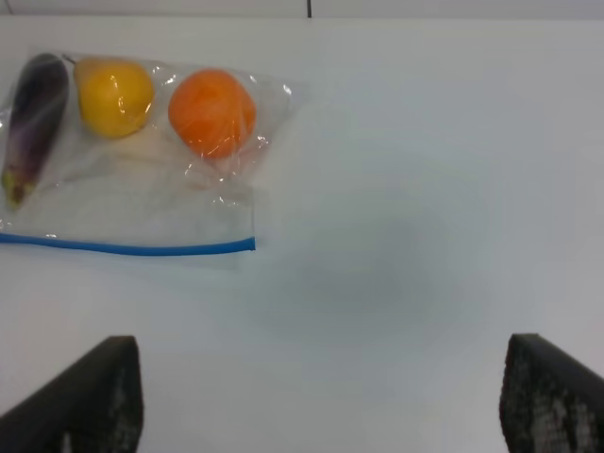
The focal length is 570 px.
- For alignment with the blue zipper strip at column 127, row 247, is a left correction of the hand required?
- yes
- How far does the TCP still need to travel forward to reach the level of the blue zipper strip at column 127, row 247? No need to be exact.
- 32cm
